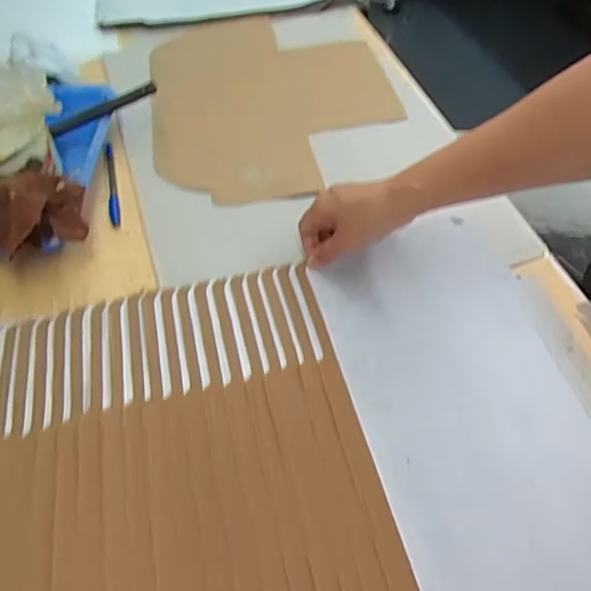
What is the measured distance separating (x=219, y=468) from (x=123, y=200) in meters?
0.319

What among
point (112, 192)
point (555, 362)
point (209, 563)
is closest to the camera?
point (209, 563)

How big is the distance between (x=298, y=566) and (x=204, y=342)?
0.197 m

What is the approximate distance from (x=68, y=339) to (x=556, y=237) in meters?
0.681

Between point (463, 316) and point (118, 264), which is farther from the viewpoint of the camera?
point (118, 264)

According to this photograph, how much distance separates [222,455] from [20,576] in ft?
0.494

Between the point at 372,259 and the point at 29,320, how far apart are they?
1.048ft

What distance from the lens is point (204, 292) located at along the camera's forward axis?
508 mm

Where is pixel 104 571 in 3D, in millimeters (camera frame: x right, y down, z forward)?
(-125, 181, 360)

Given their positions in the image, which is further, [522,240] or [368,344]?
[522,240]

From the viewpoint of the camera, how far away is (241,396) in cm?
44.4

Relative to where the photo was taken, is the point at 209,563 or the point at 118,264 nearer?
the point at 209,563

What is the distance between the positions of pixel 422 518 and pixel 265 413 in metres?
0.138

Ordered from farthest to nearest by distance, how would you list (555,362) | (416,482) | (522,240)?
(522,240)
(555,362)
(416,482)

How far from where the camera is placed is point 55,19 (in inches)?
41.63

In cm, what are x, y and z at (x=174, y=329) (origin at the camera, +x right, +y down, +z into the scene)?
(-10.6, 3.0, 48.3)

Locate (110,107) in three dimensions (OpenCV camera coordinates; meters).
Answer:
(-0.217, -0.221, 0.644)

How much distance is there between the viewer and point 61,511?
38.4 centimetres

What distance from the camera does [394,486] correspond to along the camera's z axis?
400 mm

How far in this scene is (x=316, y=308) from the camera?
1.630 feet

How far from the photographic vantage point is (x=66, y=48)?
109.7 centimetres

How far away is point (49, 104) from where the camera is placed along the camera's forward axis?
1.775ft

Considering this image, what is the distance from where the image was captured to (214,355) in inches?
18.31
